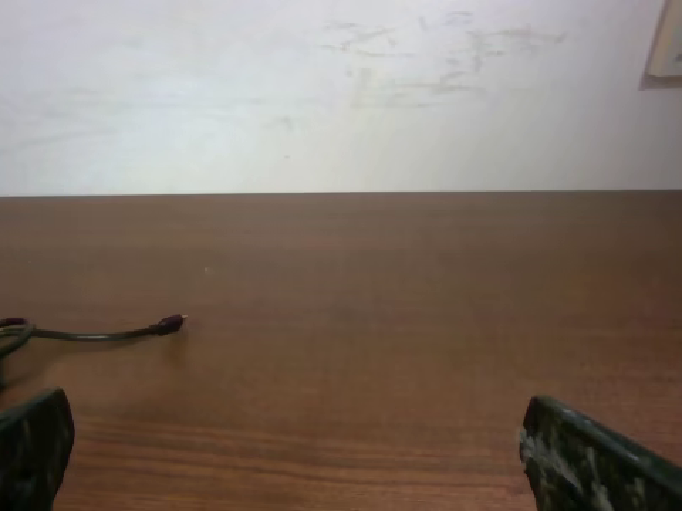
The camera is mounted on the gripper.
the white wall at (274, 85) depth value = 55.9 centimetres
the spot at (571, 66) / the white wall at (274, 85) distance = 34.3 centimetres
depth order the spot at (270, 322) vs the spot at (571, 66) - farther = The spot at (571, 66)
